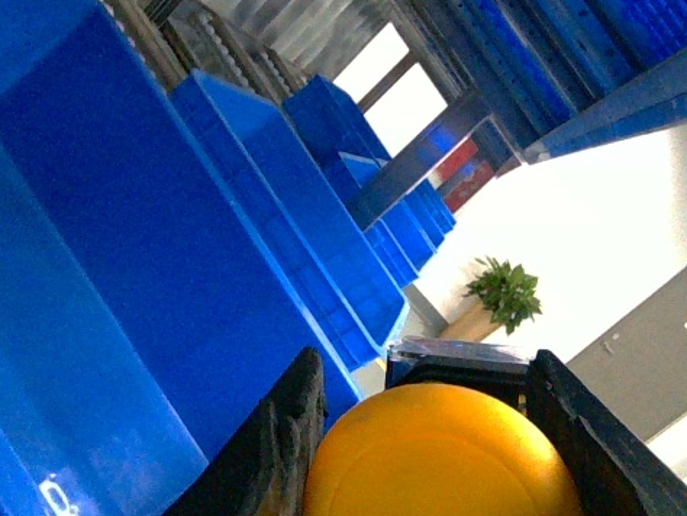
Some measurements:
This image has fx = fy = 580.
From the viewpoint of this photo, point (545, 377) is 9.1 cm away.
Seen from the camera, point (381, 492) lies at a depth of 7.7 cm.
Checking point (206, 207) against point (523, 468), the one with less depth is point (523, 468).
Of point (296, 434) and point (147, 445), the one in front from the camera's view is point (296, 434).
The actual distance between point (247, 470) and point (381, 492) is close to 1.8 cm.
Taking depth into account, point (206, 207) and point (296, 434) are 44.3 cm apart.
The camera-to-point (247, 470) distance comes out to 7.2 cm.
